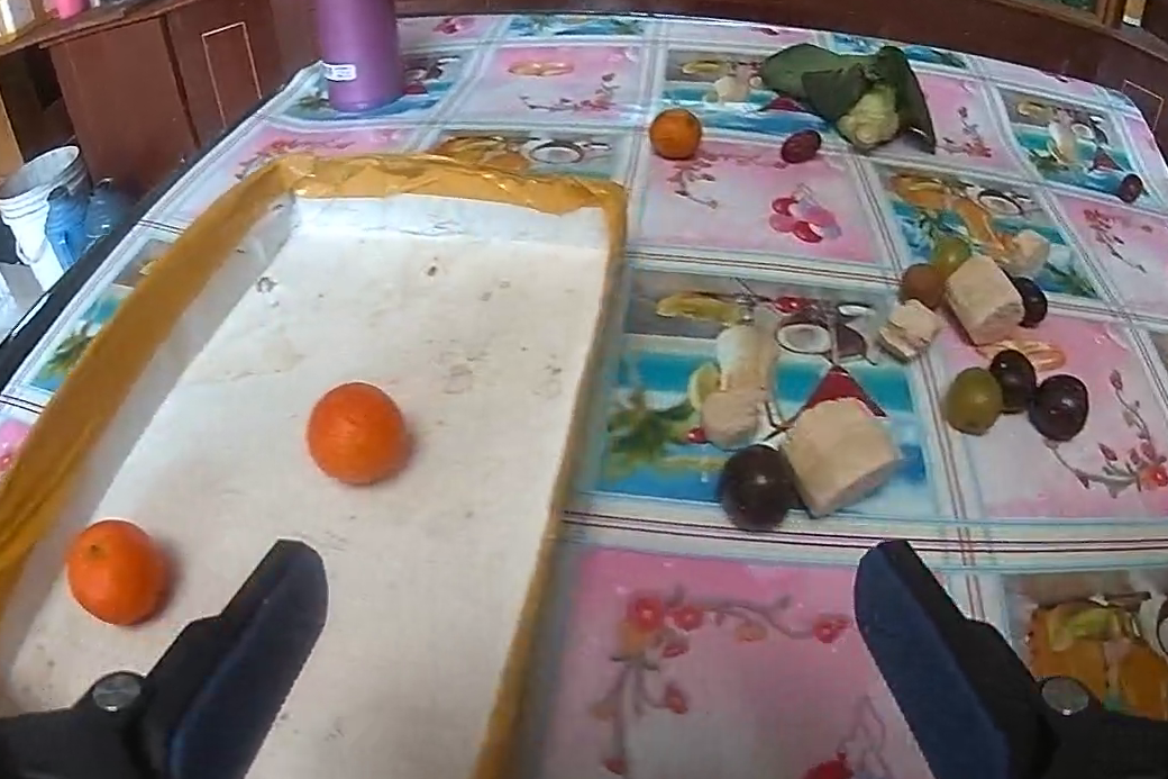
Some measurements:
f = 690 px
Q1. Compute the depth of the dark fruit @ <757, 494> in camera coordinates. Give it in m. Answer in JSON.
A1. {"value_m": 0.210}

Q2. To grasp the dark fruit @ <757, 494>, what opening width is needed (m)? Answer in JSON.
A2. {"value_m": 0.025}

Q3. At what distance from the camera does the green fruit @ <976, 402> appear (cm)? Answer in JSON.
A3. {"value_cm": 23.7}

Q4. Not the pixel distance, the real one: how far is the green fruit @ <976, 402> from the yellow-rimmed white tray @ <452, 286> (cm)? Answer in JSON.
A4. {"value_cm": 23.2}

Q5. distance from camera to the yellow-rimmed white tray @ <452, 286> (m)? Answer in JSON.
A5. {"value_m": 0.313}

